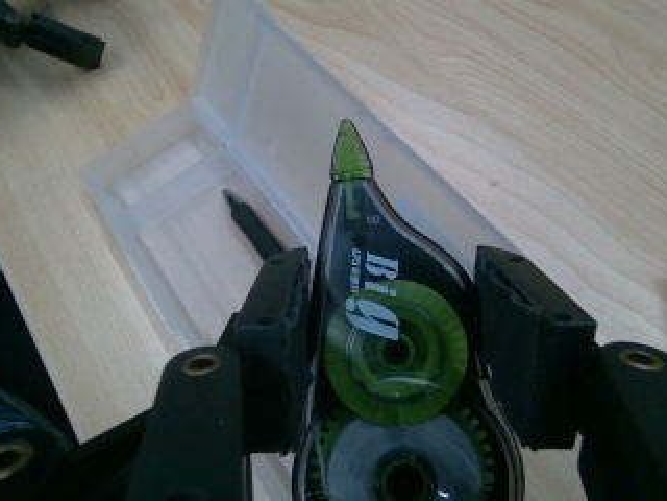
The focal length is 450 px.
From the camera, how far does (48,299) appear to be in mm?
242

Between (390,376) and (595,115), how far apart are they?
0.744 ft

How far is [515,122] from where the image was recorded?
0.810 feet

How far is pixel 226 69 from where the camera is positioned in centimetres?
29.4

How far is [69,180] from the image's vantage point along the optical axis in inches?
10.79

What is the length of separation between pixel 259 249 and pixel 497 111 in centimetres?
15.3

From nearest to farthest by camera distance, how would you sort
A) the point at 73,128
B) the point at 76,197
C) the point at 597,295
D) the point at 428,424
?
the point at 428,424 → the point at 597,295 → the point at 76,197 → the point at 73,128

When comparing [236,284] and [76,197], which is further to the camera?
[76,197]

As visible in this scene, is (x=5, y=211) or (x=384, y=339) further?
(x=5, y=211)

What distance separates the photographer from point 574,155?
0.233 metres

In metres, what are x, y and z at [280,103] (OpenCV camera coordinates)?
(-0.032, -0.089, 0.276)

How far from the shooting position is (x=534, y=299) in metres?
0.075

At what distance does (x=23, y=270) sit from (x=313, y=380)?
23.0 centimetres

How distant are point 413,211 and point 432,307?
0.150 meters

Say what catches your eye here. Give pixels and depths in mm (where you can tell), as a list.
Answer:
- pen (253,224): 232 mm
- open clear plastic case (226,178)

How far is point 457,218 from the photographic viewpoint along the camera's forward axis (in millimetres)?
228

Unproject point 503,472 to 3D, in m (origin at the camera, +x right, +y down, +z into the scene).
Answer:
(0.032, 0.041, 0.083)

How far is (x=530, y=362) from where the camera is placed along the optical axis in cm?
7.2
